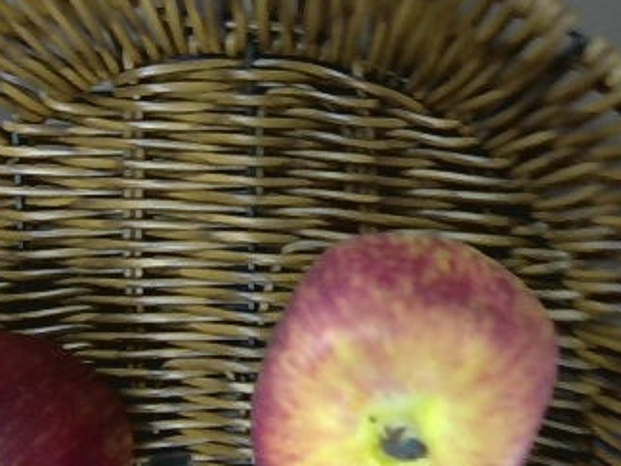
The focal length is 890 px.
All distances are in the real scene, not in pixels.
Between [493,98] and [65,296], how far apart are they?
0.128 m

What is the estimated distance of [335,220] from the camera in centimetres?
23.7

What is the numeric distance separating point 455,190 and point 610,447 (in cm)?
8.1

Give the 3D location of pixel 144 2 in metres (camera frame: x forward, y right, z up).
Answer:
(0.216, -0.040, 0.056)

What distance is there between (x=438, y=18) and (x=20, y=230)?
0.126 meters

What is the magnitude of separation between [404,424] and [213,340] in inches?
3.36

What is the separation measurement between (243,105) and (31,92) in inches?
2.16

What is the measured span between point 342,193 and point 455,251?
0.045 metres

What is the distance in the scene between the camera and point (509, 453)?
0.581 ft

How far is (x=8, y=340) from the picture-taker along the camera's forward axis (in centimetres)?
21.9

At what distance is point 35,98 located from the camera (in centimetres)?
23.4

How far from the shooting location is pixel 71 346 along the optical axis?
253 millimetres

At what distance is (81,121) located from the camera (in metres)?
0.239

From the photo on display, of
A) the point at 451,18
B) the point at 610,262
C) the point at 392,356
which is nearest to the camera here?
the point at 392,356

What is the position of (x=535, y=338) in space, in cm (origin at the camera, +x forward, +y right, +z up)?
(18.2, 4.7, -2.2)

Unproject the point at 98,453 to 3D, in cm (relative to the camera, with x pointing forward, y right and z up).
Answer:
(21.4, -4.9, -5.1)

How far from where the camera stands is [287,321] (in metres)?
0.189

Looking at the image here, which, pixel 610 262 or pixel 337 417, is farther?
pixel 610 262

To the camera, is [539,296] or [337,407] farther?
[539,296]

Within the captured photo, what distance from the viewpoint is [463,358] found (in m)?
0.173

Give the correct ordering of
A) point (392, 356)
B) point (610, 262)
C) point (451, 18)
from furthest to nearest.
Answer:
point (610, 262) → point (451, 18) → point (392, 356)

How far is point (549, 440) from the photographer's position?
24.1 cm

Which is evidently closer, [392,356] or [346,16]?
[392,356]
